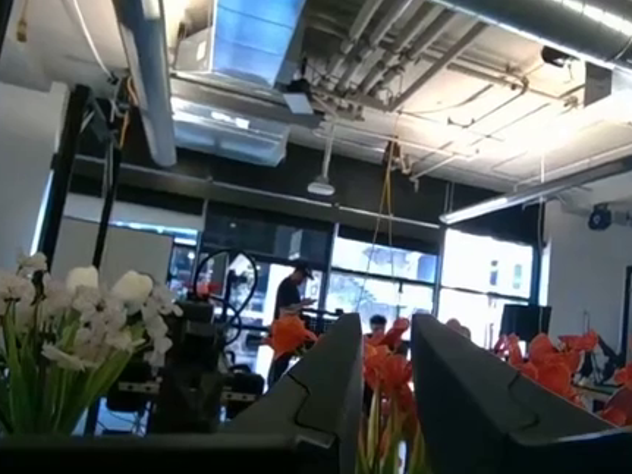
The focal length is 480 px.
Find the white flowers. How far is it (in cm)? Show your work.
Position in the image: (62, 314)
Edge pixels: (6, 271), (109, 387)
Size in the image = sqrt((109 - 6)**2 + (387 - 271)**2) = 155 px
Real size ~ 14.1 cm
Depth = focal length * real size / size in the image = 480 * 14.1 / 155 = 43.7 cm
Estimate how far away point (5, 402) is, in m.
0.413
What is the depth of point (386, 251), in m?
4.560
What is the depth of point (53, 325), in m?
0.421
